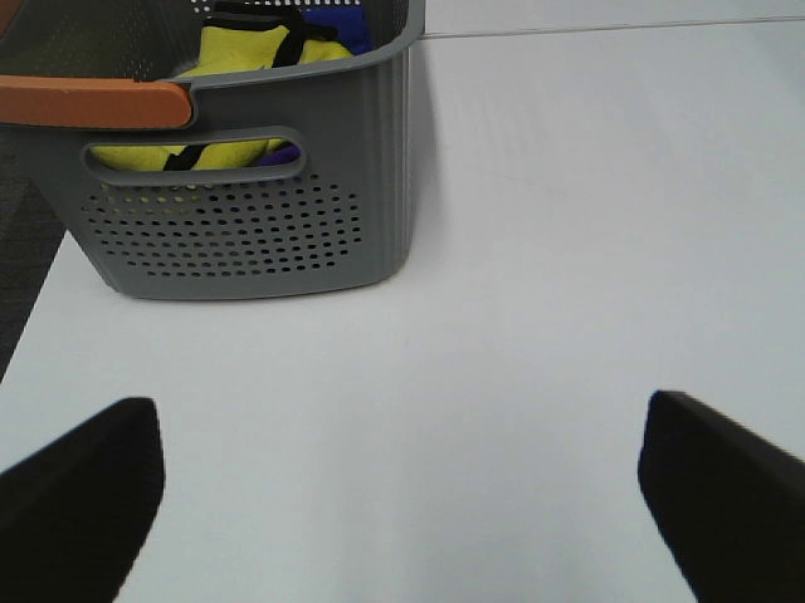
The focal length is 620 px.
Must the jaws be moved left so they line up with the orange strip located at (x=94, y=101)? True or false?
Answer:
true
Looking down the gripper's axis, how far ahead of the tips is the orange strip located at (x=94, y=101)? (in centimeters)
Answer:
20.2
